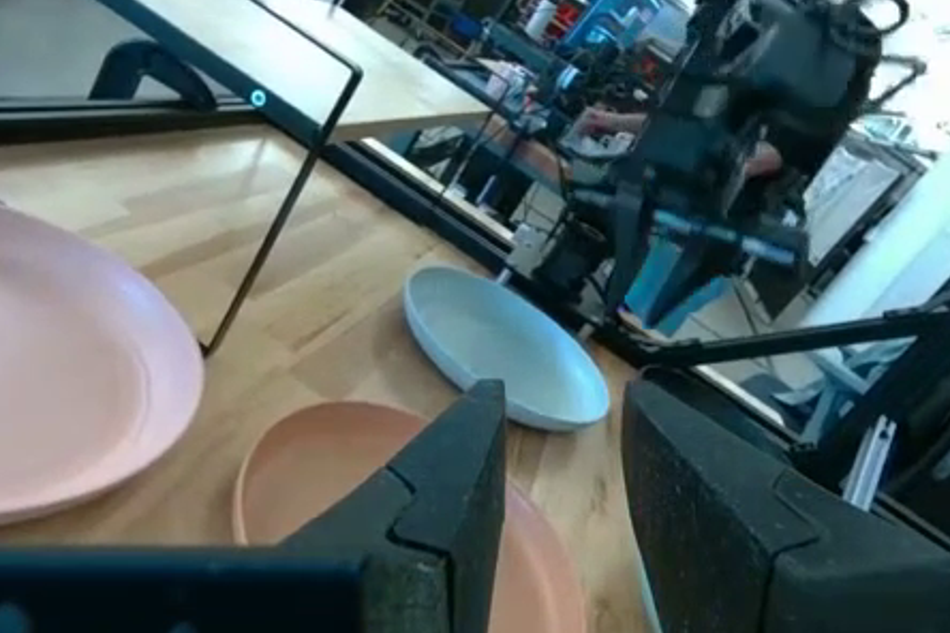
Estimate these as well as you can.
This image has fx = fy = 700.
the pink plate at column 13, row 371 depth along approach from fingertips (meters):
0.179
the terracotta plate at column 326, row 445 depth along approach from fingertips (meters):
0.230
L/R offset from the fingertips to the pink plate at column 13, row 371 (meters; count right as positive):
-0.232
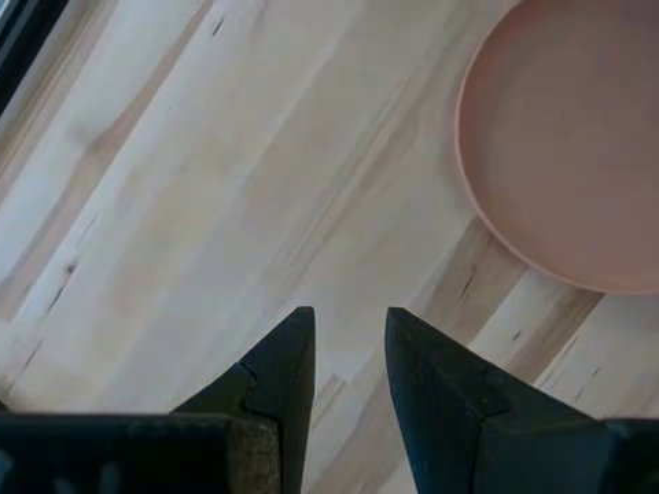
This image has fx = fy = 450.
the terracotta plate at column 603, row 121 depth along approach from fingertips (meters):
0.178
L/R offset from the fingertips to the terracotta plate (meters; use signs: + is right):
+0.162
